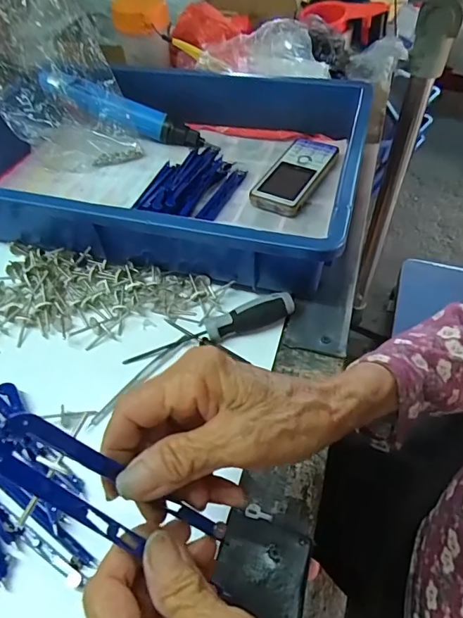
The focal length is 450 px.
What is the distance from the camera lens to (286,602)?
0.246 meters

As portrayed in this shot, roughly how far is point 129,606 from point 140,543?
0.090ft

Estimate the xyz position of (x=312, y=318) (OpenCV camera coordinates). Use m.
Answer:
(0.070, 0.008, 0.388)

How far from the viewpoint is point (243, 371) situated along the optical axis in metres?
0.205

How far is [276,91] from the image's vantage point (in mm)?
547

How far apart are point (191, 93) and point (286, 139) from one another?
0.143m

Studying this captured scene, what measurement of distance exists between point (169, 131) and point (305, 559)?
1.635 feet

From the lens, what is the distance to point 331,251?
335mm

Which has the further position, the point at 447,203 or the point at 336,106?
the point at 447,203

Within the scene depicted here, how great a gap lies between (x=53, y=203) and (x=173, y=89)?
0.289 metres

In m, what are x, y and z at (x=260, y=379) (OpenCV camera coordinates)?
(0.014, 0.033, 0.207)

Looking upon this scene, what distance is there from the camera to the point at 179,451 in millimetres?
192

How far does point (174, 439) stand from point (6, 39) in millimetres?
524

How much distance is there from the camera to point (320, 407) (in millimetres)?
207

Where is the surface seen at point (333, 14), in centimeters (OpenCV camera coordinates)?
(16.6, -48.0, 72.6)

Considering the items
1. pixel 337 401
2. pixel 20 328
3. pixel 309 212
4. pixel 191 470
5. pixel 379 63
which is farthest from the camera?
pixel 379 63

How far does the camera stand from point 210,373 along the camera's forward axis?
7.89 inches

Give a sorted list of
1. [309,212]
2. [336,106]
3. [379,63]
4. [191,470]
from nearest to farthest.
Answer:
[191,470] < [309,212] < [336,106] < [379,63]

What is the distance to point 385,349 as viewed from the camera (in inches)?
10.09

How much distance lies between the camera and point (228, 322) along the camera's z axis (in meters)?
0.369

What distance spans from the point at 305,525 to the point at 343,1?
80.2cm

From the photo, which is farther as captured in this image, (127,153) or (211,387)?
(127,153)

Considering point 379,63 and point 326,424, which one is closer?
point 326,424
